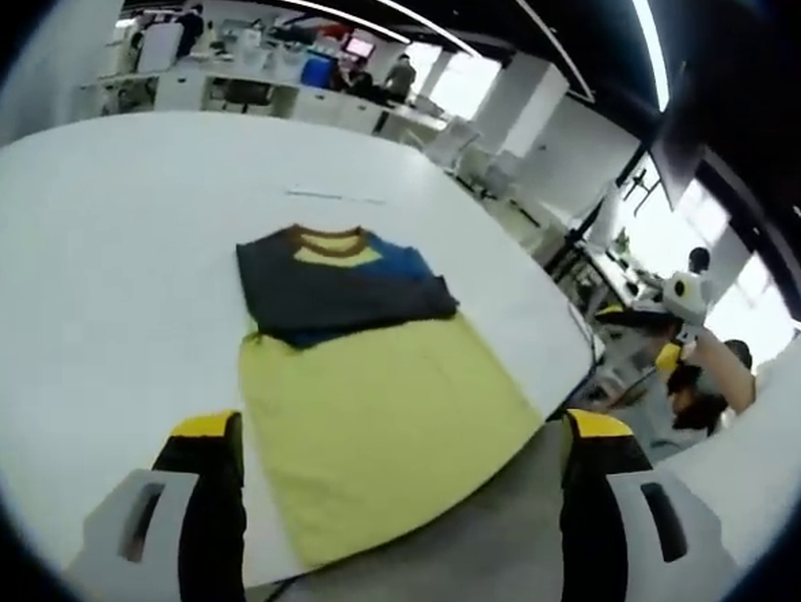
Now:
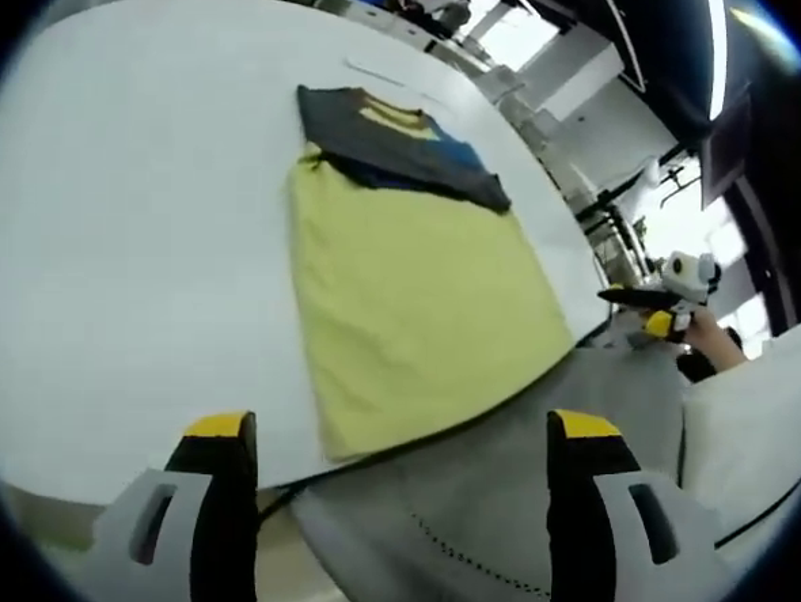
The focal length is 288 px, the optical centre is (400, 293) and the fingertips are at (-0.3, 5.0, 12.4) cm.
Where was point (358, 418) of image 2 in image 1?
[321, 539]
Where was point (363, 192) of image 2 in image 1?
[304, 353]
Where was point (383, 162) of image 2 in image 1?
[320, 317]
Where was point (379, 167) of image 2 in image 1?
[317, 326]
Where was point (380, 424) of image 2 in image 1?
[342, 541]
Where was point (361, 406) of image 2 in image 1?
[323, 531]
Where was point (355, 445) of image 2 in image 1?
[321, 557]
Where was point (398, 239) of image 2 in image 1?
[340, 392]
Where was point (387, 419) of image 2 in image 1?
[349, 536]
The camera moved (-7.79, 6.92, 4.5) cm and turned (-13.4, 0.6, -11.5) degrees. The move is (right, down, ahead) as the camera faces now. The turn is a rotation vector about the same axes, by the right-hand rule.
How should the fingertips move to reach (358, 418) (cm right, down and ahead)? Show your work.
Match in image 1: (321, 539)
Lens distortion: too large to triangulate
Depth ≈ 16.2 cm
Right of the camera ≈ -2.5 cm
Down from the camera ≈ 7.6 cm
Offset = (right, down, depth) − fingertips = (-2.5, 7.6, 16.2) − (-0.3, 5.0, 12.4) = (-2.2, 2.6, 3.8) cm
Between the fingers? no
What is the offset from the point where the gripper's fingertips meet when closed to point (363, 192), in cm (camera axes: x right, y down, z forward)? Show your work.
Match in image 1: (304, 353)
Lens distortion: too large to triangulate
Depth ≈ 25.7 cm
Right of the camera ≈ -3.5 cm
Down from the camera ≈ -9.5 cm
Offset = (right, down, depth) − fingertips = (-3.5, -9.5, 25.7) − (-0.3, 5.0, 12.4) = (-3.2, -14.5, 13.3) cm
Between the fingers? no
